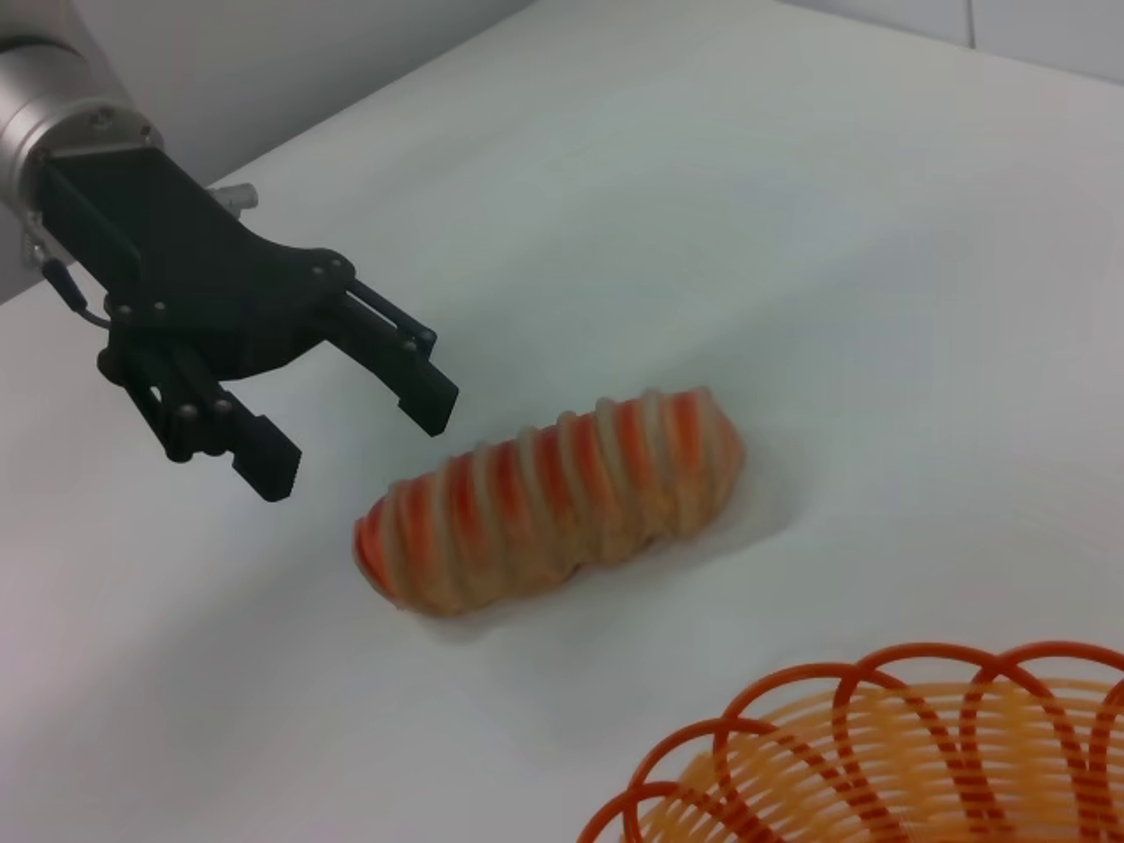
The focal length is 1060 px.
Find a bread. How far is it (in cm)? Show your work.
Location: (554, 492)
Edge pixels: (363, 572), (738, 435)
Span in the image = √((738 − 363)² + (572 − 435)²) = 399 px
Real span ≈ 14.2 cm
Distance = focal length × real span / span in the image = 1060 × 14.2 / 399 = 37.7 cm
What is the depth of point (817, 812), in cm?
26.9
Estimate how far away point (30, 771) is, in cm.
40.6
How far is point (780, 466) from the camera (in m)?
0.39
